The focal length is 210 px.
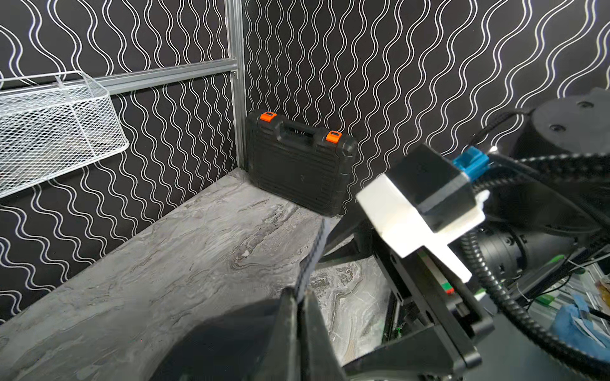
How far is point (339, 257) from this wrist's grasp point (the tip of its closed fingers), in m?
0.111

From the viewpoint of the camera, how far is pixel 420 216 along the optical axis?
0.090 m

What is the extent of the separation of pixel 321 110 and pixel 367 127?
0.499ft

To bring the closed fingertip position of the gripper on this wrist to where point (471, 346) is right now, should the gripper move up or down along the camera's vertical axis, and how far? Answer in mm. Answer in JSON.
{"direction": "down", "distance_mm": 36}

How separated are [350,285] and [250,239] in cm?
31.7

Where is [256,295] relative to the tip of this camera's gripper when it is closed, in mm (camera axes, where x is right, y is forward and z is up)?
(-110, 442, -221)

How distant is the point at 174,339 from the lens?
449 millimetres

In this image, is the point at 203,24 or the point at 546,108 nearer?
the point at 546,108

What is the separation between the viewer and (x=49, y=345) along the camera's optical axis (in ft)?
1.378

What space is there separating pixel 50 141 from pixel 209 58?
472 millimetres

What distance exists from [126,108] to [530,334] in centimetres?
73.8

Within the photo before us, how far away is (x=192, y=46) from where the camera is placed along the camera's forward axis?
2.039 ft

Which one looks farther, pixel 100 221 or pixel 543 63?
pixel 100 221

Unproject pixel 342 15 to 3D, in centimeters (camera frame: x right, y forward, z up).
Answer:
(10.4, 52.5, 38.2)

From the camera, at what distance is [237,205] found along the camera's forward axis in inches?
30.15

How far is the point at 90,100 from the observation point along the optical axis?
35.9 cm

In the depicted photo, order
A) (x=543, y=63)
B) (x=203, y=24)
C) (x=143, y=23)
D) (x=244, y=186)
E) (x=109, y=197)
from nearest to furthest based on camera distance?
1. (x=543, y=63)
2. (x=143, y=23)
3. (x=109, y=197)
4. (x=203, y=24)
5. (x=244, y=186)

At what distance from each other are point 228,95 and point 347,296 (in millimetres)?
741

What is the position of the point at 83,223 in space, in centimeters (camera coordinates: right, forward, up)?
(-53.8, 52.8, -10.0)

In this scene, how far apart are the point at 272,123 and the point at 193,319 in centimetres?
52.1

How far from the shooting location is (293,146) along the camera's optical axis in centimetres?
66.8

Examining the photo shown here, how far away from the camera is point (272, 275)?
1.909ft

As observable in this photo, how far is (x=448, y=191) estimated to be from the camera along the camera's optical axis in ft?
0.283

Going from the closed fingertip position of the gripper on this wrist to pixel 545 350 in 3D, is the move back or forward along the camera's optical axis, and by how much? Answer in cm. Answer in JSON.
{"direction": "forward", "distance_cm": 2.3}

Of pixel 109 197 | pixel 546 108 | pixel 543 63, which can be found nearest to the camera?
pixel 546 108

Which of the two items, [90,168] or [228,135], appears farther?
[228,135]

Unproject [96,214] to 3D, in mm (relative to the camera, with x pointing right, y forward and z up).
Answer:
(-524, 546, -83)
